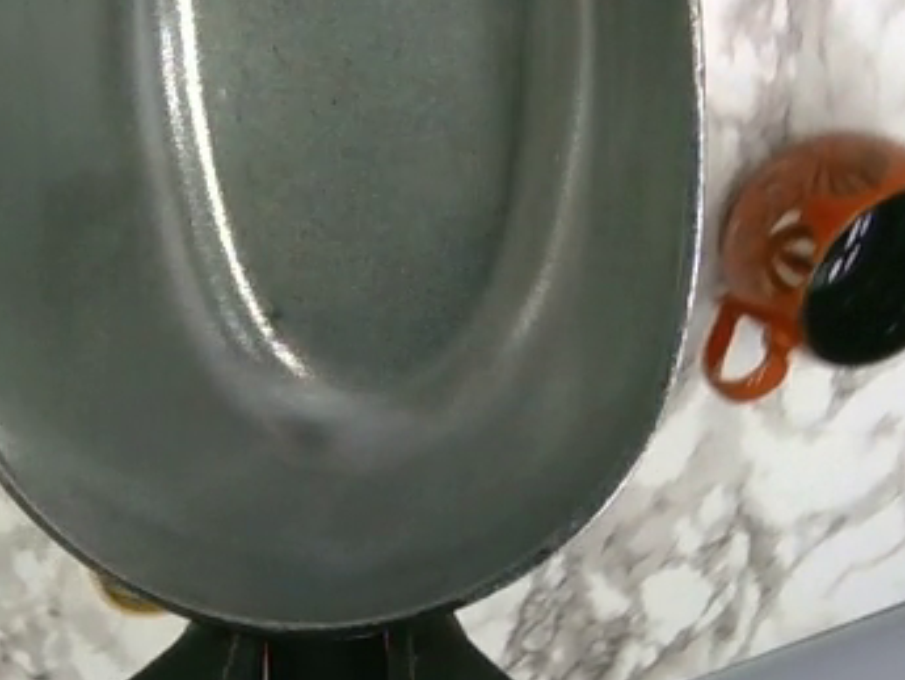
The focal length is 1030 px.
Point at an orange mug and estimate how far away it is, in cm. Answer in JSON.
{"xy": [848, 292], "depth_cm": 39.9}
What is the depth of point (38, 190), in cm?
11.5
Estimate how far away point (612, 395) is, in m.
0.099
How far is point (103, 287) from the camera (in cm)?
11.8
